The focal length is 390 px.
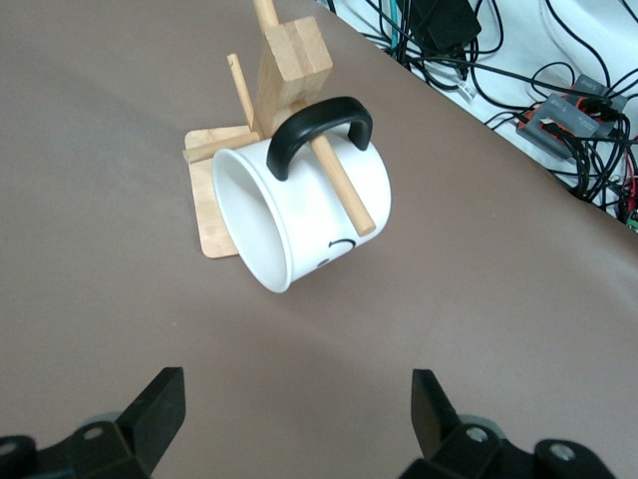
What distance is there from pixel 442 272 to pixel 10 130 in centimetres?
57.5

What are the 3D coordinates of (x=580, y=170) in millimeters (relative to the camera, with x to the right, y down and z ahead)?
(369, -105, 546)

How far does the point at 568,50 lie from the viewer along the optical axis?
627 mm

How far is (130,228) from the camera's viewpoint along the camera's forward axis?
47.1cm

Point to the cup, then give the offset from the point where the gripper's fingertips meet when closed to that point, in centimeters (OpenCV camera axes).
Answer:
(304, 215), offset (0.1, -7.8, 5.1)

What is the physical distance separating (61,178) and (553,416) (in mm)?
758

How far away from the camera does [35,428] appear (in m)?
0.438

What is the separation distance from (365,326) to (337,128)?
350 millimetres

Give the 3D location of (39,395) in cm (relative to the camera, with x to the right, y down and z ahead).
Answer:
(-32.5, 17.5, 44.1)

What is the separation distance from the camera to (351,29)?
1.768 feet

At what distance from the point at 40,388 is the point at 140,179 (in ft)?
0.880

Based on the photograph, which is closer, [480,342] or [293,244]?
[293,244]

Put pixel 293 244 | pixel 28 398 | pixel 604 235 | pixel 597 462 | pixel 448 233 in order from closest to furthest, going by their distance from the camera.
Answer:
1. pixel 597 462
2. pixel 293 244
3. pixel 28 398
4. pixel 448 233
5. pixel 604 235

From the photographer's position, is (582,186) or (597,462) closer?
(597,462)

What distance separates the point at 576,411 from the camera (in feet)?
1.943

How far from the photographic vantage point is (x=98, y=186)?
0.466 meters

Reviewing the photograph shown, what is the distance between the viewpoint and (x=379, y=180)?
0.780ft

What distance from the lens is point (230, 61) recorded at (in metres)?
0.330
